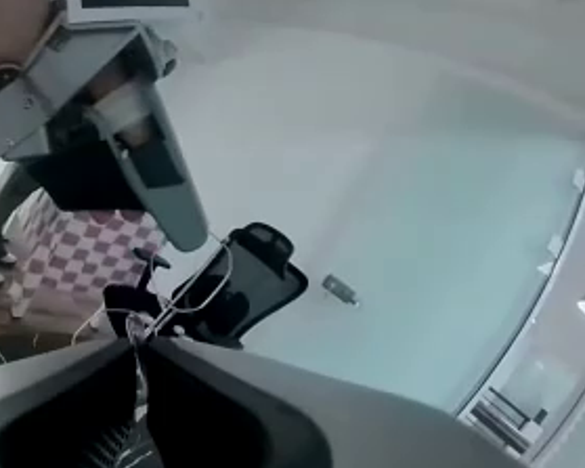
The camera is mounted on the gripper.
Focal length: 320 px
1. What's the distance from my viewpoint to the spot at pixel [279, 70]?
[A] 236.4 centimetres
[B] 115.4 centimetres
A
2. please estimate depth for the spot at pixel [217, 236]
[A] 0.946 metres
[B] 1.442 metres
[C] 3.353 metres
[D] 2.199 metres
D
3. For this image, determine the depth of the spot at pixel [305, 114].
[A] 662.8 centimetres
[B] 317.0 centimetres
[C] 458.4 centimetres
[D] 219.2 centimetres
D
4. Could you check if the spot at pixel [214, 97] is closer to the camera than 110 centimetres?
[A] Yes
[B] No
B
